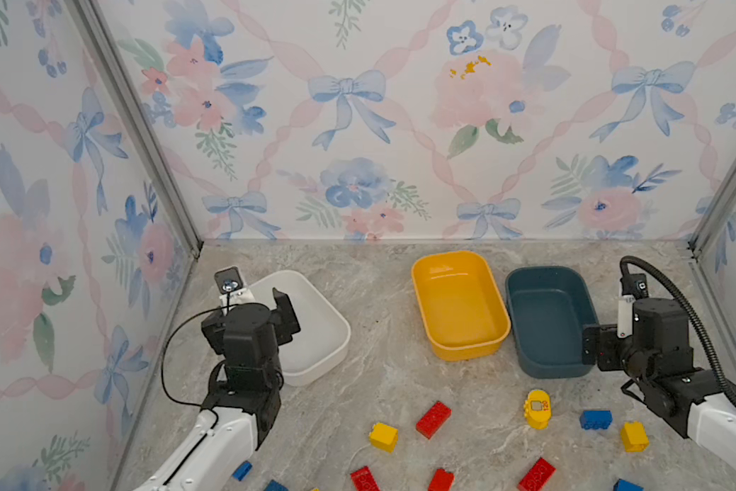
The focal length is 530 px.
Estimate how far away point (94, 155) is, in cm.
90.7
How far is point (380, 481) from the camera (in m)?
0.89
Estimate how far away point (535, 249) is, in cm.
122.6
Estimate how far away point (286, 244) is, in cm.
124.2
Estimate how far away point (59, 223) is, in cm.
84.6
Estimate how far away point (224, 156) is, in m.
1.09
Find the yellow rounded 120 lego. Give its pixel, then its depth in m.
(538, 402), 0.945 m
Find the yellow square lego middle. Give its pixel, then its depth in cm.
(382, 436), 90.9 cm
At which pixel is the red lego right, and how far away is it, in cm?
(541, 469), 88.0 cm
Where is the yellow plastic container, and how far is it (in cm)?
(460, 301), 116.7 cm
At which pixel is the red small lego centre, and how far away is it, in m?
(442, 480), 0.881 m
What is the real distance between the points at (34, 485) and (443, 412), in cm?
62.5
